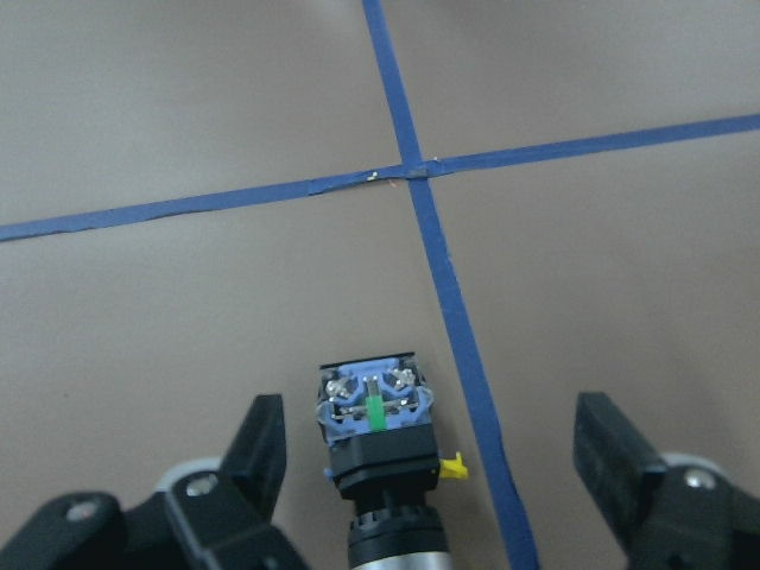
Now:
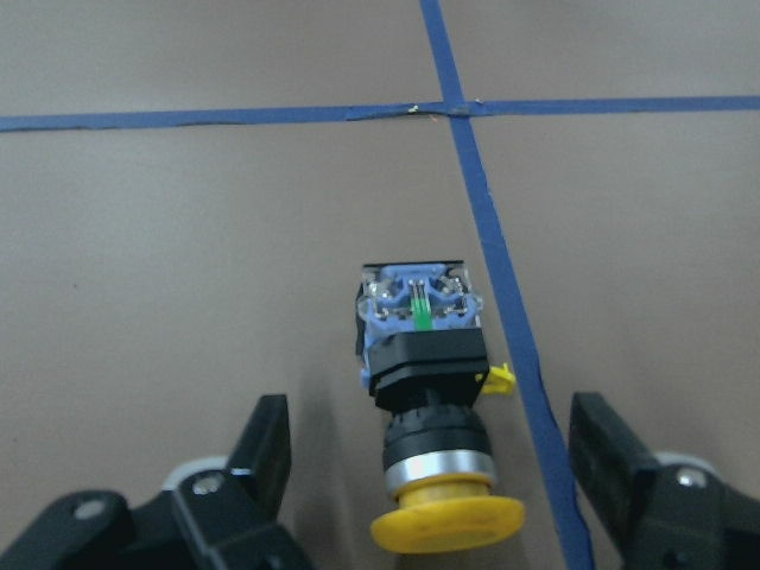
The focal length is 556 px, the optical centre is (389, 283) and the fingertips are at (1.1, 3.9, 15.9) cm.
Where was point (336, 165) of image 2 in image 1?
[301, 245]
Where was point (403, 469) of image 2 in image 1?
out of view
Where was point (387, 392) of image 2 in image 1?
[348, 492]
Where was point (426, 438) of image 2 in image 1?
[382, 543]
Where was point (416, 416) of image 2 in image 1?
[372, 520]
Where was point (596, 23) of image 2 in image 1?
[553, 58]
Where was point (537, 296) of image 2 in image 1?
[498, 364]
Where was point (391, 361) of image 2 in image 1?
[349, 464]
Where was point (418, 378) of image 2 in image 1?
[374, 479]
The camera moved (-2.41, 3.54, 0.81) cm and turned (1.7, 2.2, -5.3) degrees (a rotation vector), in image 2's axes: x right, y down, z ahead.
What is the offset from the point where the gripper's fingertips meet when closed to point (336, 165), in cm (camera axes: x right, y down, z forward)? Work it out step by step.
Match in image 1: (301, 245)
Lens distortion: small
Corrected for the turn = (301, 245) rotated by (-1.7, -2.2, 5.3) degrees = (282, 252)
Parallax in y = 252 − 165 = 87 px
Pixels from centre = 252 − 283 = -31 px
Depth = (focal length × move down − pixels from centre × move ahead) ÷ parallax = (556 × 3.54 − (-31) × 0.81) ÷ 87 = (1968.24 − (-25.11)) ÷ 87 = 1993.35 ÷ 87 = 22.9 cm
Right of the camera = (x − centre x) × depth ÷ focal length = (336 − 389) × 22.9 ÷ 556 = -2.2 cm
Down from the camera = (y − centre y) × depth ÷ focal length = (165 − 283) × 22.9 ÷ 556 = -4.9 cm
Offset = (right, down, depth) − fingertips = (-2.2, -4.9, 22.9) − (1.1, 3.9, 15.9) = (-3.3, -8.8, 7.0) cm
Between the fingers? no
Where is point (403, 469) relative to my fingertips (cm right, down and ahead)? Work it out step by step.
Match in image 1: out of view, so can't triangulate
Estimated depth ≈ 14.0 cm
Right of the camera = (x − centre x) × depth ÷ focal length = (403 − 389) × 14.0 ÷ 556 = 0.4 cm
Down from the camera = (y − centre y) × depth ÷ focal length = (469 − 283) × 14.0 ÷ 556 = 4.7 cm
Offset = (right, down, depth) − fingertips = (0.4, 4.7, 14.0) − (1.1, 3.9, 15.9) = (-0.7, 0.8, -1.9) cm
Between the fingers? yes
